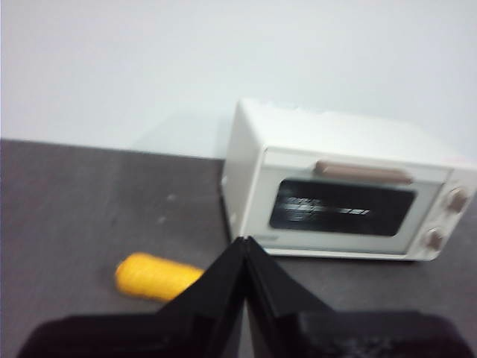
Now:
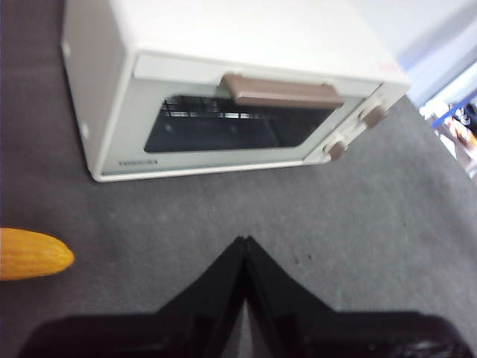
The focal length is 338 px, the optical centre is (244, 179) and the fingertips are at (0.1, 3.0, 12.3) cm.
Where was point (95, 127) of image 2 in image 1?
[238, 210]
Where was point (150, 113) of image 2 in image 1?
[272, 193]
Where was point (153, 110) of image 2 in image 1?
[274, 190]
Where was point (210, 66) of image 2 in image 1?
[309, 156]
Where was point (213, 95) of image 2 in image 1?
[311, 178]
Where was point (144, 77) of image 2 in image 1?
[268, 166]
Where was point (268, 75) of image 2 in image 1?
[349, 162]
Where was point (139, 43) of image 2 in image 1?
[266, 145]
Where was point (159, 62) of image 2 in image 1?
[278, 155]
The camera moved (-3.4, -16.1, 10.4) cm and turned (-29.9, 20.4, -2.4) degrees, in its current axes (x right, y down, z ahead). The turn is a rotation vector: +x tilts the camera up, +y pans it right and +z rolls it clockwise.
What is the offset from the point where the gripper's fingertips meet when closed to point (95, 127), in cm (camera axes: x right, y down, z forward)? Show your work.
Match in image 1: (238, 210)
Lens distortion: small
With the camera's turn undone = (238, 210) rotated by (29.9, -20.4, 2.4) degrees = (104, 13)
Parallax in y = 13 - 127 = -114 px
Pixels from centre = 13 - 179 = -166 px
Depth = (focal length * move down - pixels from centre * move ahead) / parallax = (338 * (-16.1) - (-166) * 10.4) / (-114) = (-5441.8 - (-1726.4)) / (-114) = -3715.4 / (-114) = 32.6 cm
Right of the camera: about -14.2 cm
Down from the camera: about -4.9 cm
Offset = (right, down, depth) - fingertips = (-14.2, -4.9, 32.6) - (0.1, 3.0, 12.3) = (-14.3, -7.9, 20.3) cm
Between the fingers? no
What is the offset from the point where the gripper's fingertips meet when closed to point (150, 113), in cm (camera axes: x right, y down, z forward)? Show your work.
Match in image 1: (272, 193)
Lens distortion: small
With the camera's turn undone = (272, 193) rotated by (29.9, -20.4, 2.4) degrees = (145, -4)
Parallax in y = -4 - 113 = -117 px
Pixels from centre = -4 - 179 = -183 px
Depth = (focal length * move down - pixels from centre * move ahead) / parallax = (338 * (-16.1) - (-183) * 10.4) / (-117) = (-5441.8 - (-1903.2)) / (-117) = -3538.6 / (-117) = 30.2 cm
Right of the camera = (x - centre x) * depth / focal length = (150 - 244) * 30.2 / 338 = -8.4 cm
Down from the camera = (y - centre y) * depth / focal length = (113 - 179) * 30.2 / 338 = -5.9 cm
Offset = (right, down, depth) - fingertips = (-8.4, -5.9, 30.2) - (0.1, 3.0, 12.3) = (-8.5, -8.9, 17.9) cm
Between the fingers? no
